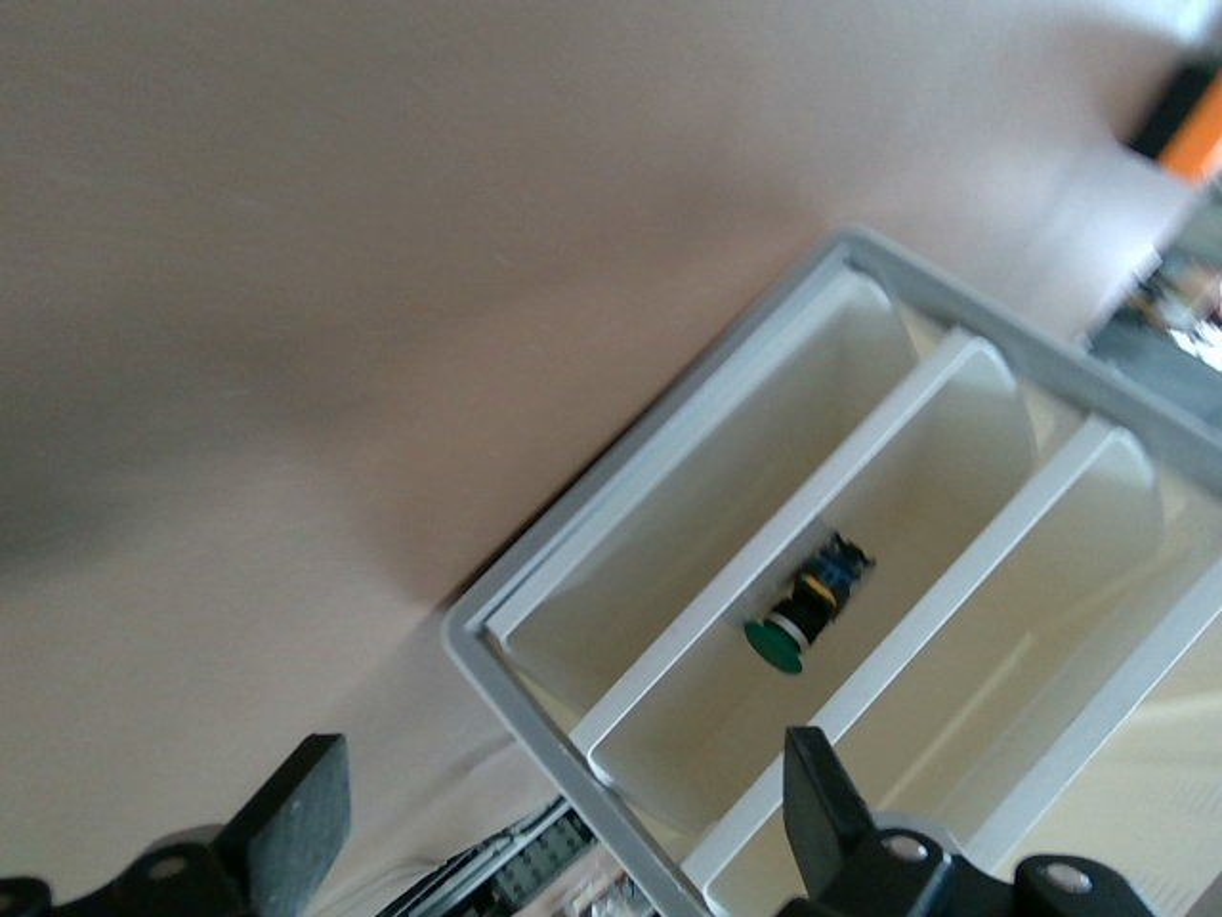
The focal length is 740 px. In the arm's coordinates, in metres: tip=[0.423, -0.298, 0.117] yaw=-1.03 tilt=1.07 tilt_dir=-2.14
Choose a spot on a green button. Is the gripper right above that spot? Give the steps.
Green button: pixel (802, 616)
Going straight down, the gripper lands at: (303, 404)
Gap right in the picture ~ 0.153 m
Gap up in the picture ~ -0.202 m
Picture right, in the arm's axes = (cos(yaw), sin(yaw)) = (cos(-1.03), sin(-1.03)) = (0.515, -0.857)
Picture up, in the arm's axes = (-sin(yaw), cos(yaw)) = (0.857, 0.515)
Move = gap right * picture right + gap up * picture up = 0.153 * (0.515, -0.857) + (-0.202) * (0.857, 0.515) = (-0.094, -0.235) m
New position = tip + move = (0.423, -0.298) + (-0.094, -0.235) = (0.329, -0.533) m
Length of the move = sqrt((-0.094)**2 + (-0.235)**2) = 0.253 m
Lined up (within 0.02 m)? 0.253 >= 0.02, so no
